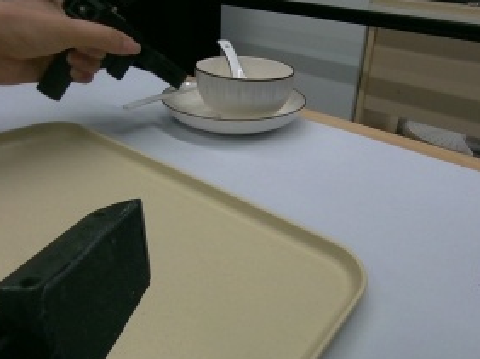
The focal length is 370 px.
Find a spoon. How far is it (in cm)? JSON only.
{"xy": [230, 50], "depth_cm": 47.1}
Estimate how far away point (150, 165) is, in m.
0.336
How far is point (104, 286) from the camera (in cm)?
7.1
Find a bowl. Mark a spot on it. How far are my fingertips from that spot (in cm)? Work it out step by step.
Where the fingertips would meet: at (312, 211), depth ≈ 11.2 cm
Bowl: at (252, 96), depth ≈ 39.5 cm
Ahead = object depth - fingertip depth = 39.5 - 11.2 = 28.3 cm
Right of the fingertips ≈ -4.2 cm
Down from the fingertips ≈ -10.7 cm
Total distance = √(ahead² + right² + down²) = √(28.3² + (-4.2)² + (-10.7)²) = 30.5 cm
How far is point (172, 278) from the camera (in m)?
0.228
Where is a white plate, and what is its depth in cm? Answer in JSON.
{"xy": [232, 126], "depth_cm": 40.0}
